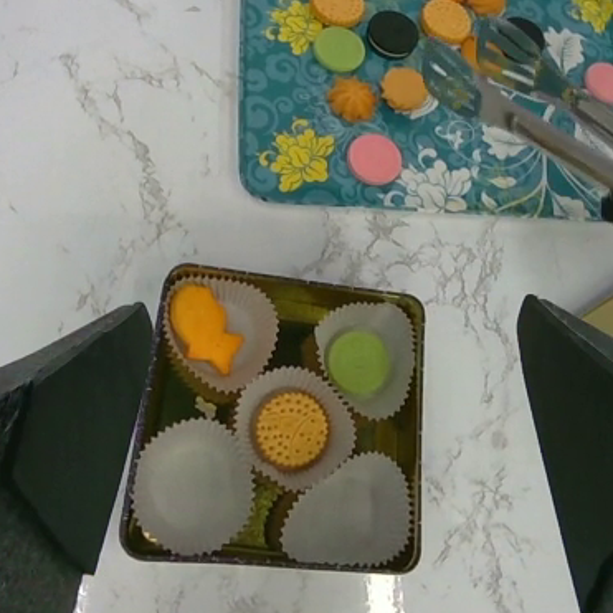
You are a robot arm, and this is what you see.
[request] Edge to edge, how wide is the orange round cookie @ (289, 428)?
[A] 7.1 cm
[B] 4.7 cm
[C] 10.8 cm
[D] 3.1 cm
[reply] [B] 4.7 cm
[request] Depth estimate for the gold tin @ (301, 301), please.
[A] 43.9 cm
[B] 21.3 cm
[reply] [A] 43.9 cm
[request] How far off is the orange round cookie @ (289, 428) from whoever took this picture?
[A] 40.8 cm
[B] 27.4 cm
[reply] [A] 40.8 cm
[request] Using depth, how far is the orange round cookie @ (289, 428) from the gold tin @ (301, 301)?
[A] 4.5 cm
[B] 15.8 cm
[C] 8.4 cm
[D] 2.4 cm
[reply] [C] 8.4 cm
